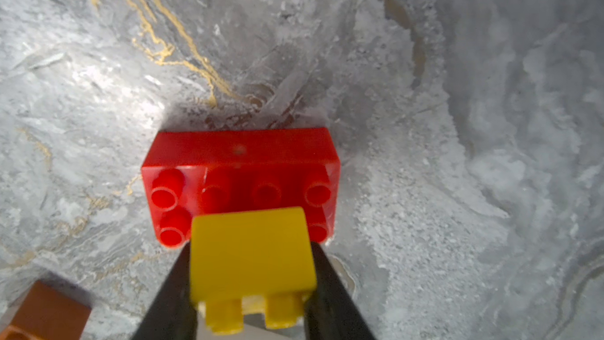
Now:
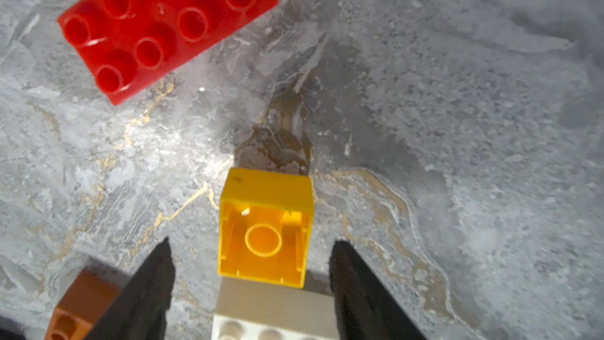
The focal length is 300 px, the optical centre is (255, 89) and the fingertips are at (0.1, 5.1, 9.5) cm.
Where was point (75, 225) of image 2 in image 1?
[41, 244]
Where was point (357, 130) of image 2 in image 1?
[341, 231]
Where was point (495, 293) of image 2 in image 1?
out of view
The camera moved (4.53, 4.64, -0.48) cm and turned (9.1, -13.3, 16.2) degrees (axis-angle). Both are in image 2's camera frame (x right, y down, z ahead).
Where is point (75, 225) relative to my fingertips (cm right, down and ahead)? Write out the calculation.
Same point in image 1: (41, 244)
Lens distortion: small
Corrected for the turn = (41, 244) rotated by (-9.1, 13.3, -16.2) degrees = (170, 333)
Shift in y = 333 - 225 = 108 px
Pixels from centre = 333 - 89 = 244 px
Depth = (focal length × move down - pixels from centre × move ahead) / shift = (300 × 4.64 - 244 × (-0.48)) / 108 = (1392 - (-117.12)) / 108 = 1509.12 / 108 = 14.0 cm
Right of the camera ≈ -8.4 cm
Down from the camera ≈ 5.9 cm
From the fingertips = (right, down, depth) - fingertips = (-8.4, 5.9, 14.0) - (0.1, 5.1, 9.5) = (-8.5, 0.8, 4.5) cm
Between the fingers? no
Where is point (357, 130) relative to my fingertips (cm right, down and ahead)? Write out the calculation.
Same point in image 1: (341, 231)
Lens distortion: small
Corrected for the turn = (341, 231) rotated by (-9.1, 13.3, -16.2) degrees = (490, 268)
Shift in y = 268 - 130 = 138 px
Pixels from centre = 268 - 89 = 179 px
Depth = (focal length × move down - pixels from centre × move ahead) / shift = (300 × 4.64 - 179 × (-0.48)) / 138 = (1392 - (-85.92)) / 138 = 1477.92 / 138 = 10.7 cm
Right of the camera = (x - centre x) × depth / focal length = (357 - 255) × 10.7 / 300 = 3.6 cm
Down from the camera = (y - centre y) × depth / focal length = (130 - 89) × 10.7 / 300 = 1.5 cm
From the fingertips = (right, down, depth) - fingertips = (3.6, 1.5, 10.7) - (0.1, 5.1, 9.5) = (3.5, -3.6, 1.2) cm
Between the fingers? no
